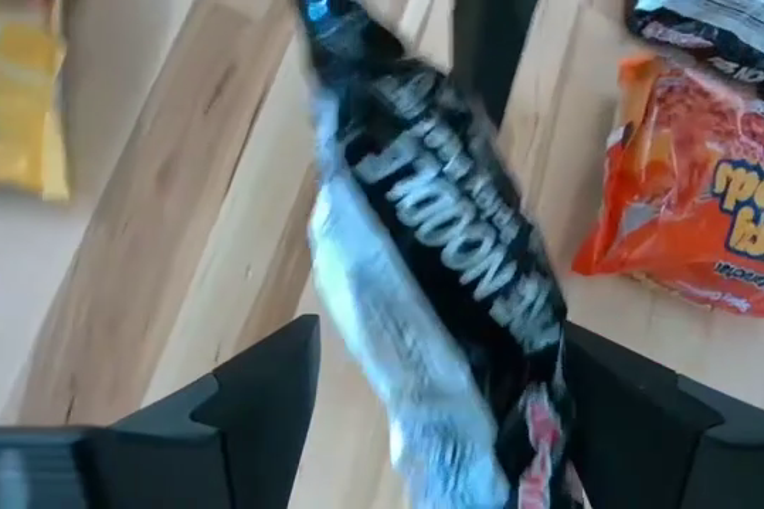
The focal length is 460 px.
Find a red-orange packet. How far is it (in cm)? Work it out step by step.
Location: (722, 169)
Opposite edges: (694, 300), (744, 97)
Size in the image = sqrt((744 - 694)^2 + (300 - 97)^2) = 209 px
True size ≈ 10.2 cm
Distance from the camera = focal length * true size / size in the image = 460 * 10.2 / 209 = 22.4 cm
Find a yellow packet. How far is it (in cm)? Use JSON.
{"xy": [0, 50], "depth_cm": 15.9}
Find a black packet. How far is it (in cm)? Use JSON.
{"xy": [444, 220], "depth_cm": 7.8}
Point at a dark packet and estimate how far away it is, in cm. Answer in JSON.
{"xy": [441, 295], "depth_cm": 7.9}
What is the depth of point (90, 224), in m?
0.177
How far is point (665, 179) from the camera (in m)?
0.209
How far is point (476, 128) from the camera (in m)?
0.082
